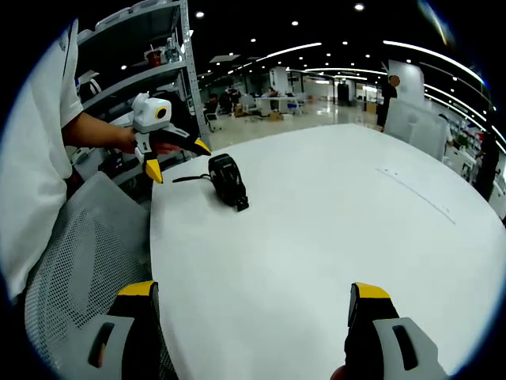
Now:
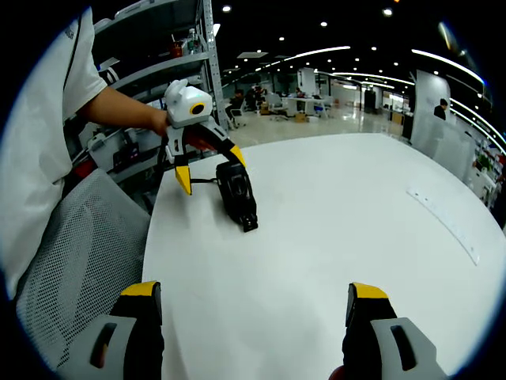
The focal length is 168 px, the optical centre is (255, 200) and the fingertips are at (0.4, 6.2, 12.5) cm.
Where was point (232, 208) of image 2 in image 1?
[224, 193]
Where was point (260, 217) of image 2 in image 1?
[250, 199]
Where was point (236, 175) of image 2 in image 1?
[227, 164]
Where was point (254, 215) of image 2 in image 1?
[244, 197]
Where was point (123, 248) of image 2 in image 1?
[128, 246]
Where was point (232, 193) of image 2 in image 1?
[224, 179]
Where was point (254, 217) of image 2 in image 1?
[245, 198]
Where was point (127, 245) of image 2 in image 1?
[132, 242]
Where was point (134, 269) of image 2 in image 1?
[141, 263]
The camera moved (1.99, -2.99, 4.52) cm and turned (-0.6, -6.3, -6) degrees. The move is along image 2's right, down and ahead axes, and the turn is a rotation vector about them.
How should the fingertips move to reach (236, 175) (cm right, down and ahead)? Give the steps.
In image 1: (227, 164)
Lens distortion: small
Without the rotation = (227, 164) rotated by (0.6, 6.3, 6) degrees = (250, 161)
Shift in x = 250 - 236 = 14 px
Pixels from centre = 250 - 255 = -5 px
Depth = (focal length * move right - pixels from centre * move ahead) / shift = (168 * 1.99 - (-5) * 4.52) / 14 = (334.32 - (-22.6)) / 14 = 356.92 / 14 = 25.5 cm
Right of the camera = (x - centre x) * depth / focal length = (236 - 255) * 25.5 / 168 = -2.9 cm
Down from the camera = (y - centre y) * depth / focal length = (175 - 200) * 25.5 / 168 = -3.8 cm
From the fingertips = (right, down, depth) - fingertips = (-2.9, -3.8, 25.5) - (0.4, 6.2, 12.5) = (-3.3, -10.0, 13.0) cm
Between the fingers? no
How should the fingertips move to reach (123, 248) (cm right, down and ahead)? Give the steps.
In image 1: (128, 246)
Lens distortion: too large to triangulate
Depth by eye: about 22.2 cm
Right of the camera: about -23.5 cm
Down from the camera: about 8.7 cm
From the fingertips = (right, down, depth) - fingertips = (-23.5, 8.7, 22.2) - (0.4, 6.2, 12.5) = (-23.9, 2.5, 9.7) cm
Between the fingers? no
